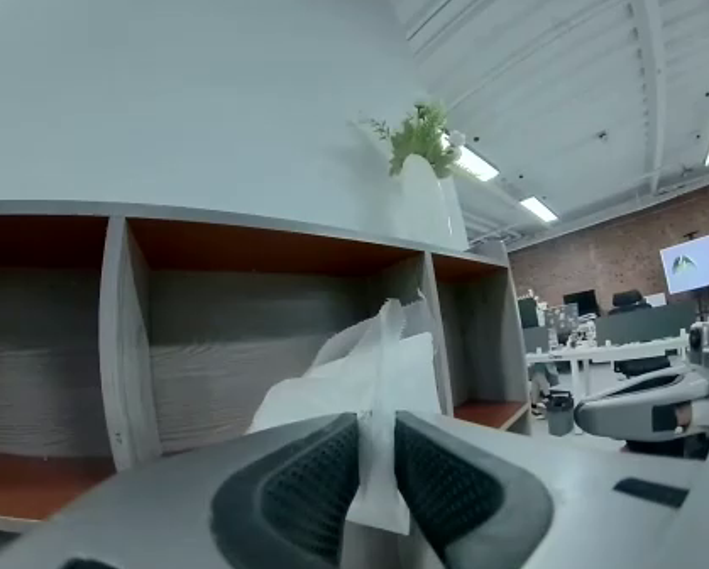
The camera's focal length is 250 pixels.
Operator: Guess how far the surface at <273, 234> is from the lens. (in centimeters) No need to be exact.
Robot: Roughly 21 centimeters.
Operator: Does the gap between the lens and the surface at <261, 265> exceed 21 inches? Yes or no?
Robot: no
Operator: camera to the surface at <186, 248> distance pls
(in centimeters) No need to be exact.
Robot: Around 21 centimeters.
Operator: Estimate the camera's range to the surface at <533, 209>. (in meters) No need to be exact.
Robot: 3.14 meters or so.
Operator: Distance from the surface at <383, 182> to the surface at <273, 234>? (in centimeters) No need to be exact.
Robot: ~35 centimeters
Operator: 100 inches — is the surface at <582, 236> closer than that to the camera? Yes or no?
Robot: no
